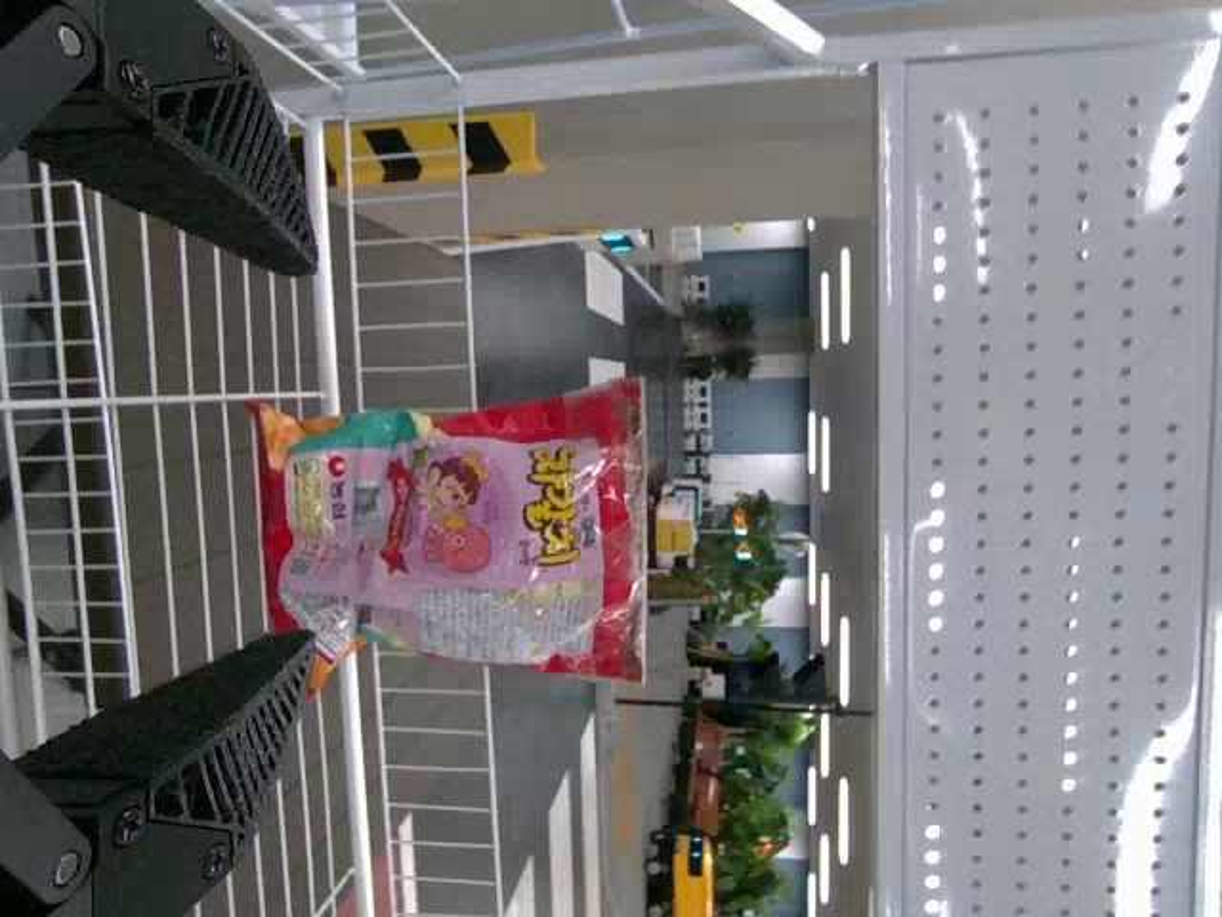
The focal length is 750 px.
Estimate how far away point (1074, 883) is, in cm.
44.3
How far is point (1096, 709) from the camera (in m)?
0.43
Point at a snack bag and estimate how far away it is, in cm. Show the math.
Position in the image: (478, 535)
Edges: (267, 551), (644, 529)
Size in pixels = sqrt((644 - 267)^2 + (551 - 529)^2) = 378 px
True size: about 20.7 cm
Distance = focal length * true size / size in pixels = 750 * 20.7 / 378 = 41.1 cm
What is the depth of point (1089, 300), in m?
0.41
